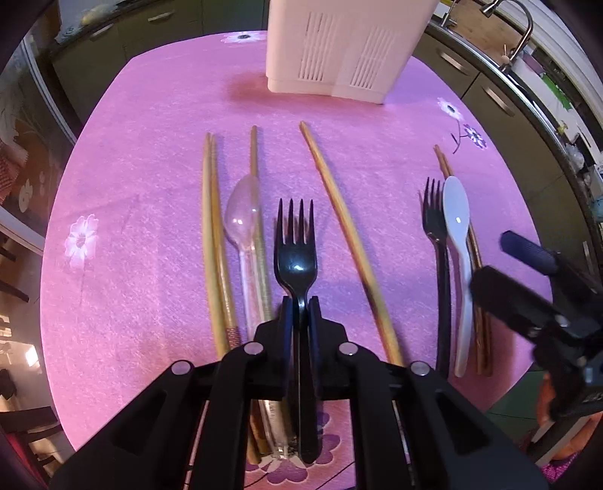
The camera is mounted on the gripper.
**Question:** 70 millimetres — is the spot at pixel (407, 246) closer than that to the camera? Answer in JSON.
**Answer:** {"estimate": false}

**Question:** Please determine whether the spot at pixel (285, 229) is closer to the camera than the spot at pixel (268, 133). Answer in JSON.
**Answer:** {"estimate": true}

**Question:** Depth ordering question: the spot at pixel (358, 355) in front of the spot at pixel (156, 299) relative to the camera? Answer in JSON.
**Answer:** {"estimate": true}

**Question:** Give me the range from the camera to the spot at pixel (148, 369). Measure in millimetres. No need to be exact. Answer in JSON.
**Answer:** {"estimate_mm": 104}

